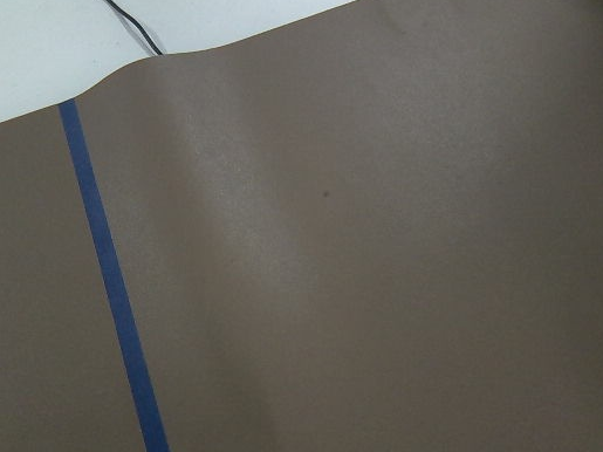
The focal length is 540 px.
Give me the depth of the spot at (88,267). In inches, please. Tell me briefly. The spot at (88,267) sits 11.2 in from the camera.
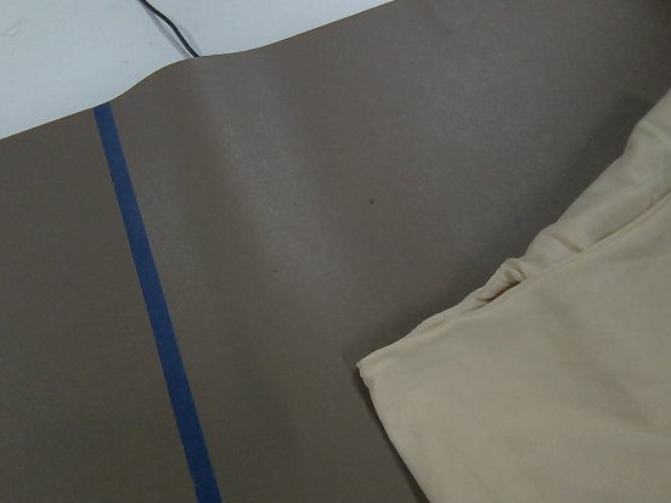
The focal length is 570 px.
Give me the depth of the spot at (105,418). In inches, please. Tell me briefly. The spot at (105,418) sits 10.3 in from the camera.
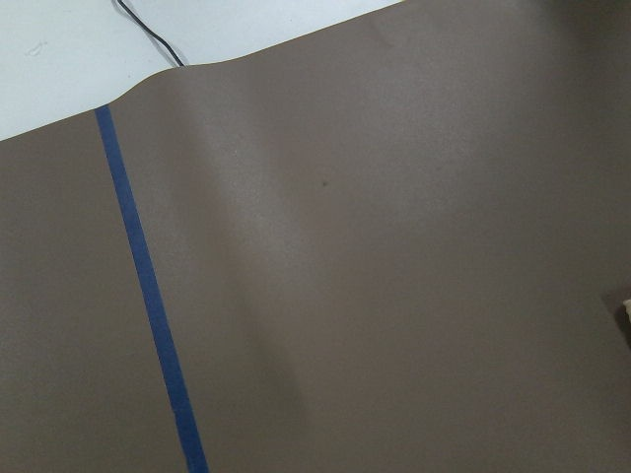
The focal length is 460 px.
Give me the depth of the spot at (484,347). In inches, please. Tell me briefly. The spot at (484,347) sits 9.8 in from the camera.
